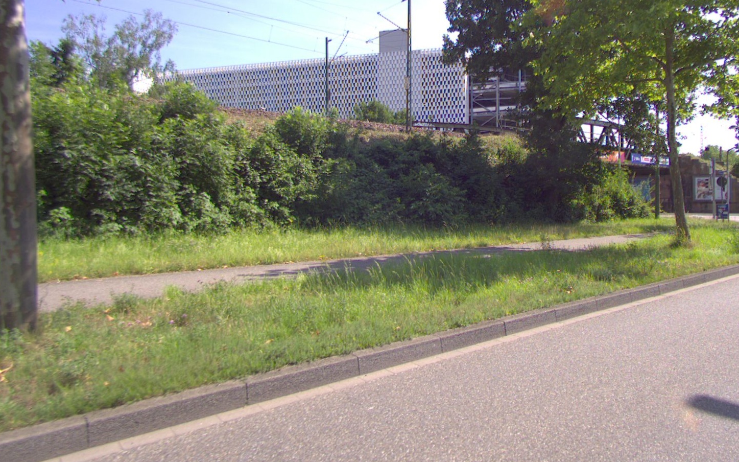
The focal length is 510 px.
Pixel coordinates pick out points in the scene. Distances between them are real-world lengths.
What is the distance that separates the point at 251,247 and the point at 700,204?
58468mm

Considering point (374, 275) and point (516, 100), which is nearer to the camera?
point (374, 275)

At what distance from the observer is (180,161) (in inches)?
621

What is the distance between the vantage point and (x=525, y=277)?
7.72 meters

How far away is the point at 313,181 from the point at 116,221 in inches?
306

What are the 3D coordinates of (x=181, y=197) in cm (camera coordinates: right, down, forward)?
(-548, -96, 1522)

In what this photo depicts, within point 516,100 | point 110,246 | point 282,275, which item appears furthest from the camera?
point 516,100

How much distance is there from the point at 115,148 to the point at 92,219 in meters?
2.19

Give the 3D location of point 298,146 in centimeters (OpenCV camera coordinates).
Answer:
(-288, -329, 2063)

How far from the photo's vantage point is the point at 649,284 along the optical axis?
7894mm

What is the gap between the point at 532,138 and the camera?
25814 mm

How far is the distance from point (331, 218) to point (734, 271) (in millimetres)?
12412

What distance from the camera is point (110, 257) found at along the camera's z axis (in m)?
11.8

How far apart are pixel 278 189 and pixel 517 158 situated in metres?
17.8

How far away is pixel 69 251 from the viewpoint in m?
12.2

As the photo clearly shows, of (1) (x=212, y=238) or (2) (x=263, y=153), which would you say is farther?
(2) (x=263, y=153)

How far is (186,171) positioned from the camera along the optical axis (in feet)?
53.3

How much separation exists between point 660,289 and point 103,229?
1266 cm

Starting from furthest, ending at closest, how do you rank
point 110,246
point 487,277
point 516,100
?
point 516,100, point 110,246, point 487,277

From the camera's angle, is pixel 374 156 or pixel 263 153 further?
pixel 374 156

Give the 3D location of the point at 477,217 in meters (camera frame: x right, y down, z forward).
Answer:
(5.08, -0.60, 23.40)

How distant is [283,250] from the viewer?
12385 millimetres

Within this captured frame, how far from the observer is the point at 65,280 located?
927cm
